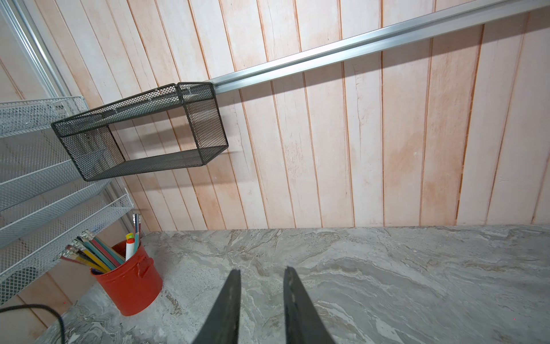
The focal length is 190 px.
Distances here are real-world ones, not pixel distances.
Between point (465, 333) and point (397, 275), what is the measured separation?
0.100 m

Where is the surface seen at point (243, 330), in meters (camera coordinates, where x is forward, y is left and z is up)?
(0.334, 0.036, -0.260)

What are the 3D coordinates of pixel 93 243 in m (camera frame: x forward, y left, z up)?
(0.378, 0.335, -0.136)

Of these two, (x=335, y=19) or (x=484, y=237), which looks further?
(x=484, y=237)

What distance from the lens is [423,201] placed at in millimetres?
431

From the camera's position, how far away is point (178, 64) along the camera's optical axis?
45.6 centimetres

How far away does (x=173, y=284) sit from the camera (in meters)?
0.460

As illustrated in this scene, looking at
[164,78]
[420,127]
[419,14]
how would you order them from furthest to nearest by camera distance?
[164,78]
[420,127]
[419,14]

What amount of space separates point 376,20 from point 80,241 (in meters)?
0.667

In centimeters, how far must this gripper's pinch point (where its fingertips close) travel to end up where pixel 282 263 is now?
37.9

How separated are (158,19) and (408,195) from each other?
676 mm

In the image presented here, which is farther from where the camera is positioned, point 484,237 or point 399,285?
point 484,237

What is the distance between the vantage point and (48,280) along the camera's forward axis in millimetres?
483

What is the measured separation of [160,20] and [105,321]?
0.626m

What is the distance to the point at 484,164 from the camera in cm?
37.7

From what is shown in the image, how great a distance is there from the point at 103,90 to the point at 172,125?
0.715ft

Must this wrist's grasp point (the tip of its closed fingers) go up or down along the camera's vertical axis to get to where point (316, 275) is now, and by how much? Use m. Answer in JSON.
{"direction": "down", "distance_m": 0.152}

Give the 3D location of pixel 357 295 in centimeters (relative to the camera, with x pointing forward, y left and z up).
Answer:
(34.0, -16.7, -20.9)

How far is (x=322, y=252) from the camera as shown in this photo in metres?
0.442

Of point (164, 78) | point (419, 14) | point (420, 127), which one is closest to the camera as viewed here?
point (419, 14)

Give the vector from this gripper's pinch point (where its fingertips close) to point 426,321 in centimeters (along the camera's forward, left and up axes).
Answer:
(19.2, -24.3, -16.1)

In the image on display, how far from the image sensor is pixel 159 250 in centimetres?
58.6

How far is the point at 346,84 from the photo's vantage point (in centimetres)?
38.7

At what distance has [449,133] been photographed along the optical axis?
0.374 meters

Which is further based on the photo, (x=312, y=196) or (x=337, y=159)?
(x=312, y=196)

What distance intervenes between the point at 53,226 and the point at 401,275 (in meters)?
0.781

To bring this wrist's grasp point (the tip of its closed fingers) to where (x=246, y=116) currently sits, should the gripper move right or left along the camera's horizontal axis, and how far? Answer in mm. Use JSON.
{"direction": "left", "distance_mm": 43}
